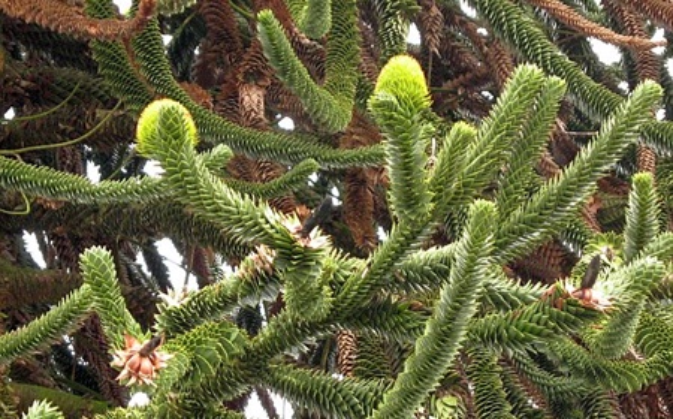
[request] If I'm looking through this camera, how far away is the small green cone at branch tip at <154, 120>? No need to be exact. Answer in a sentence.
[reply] From where the picture was taken, the small green cone at branch tip at <154, 120> is about 2.3 m away.
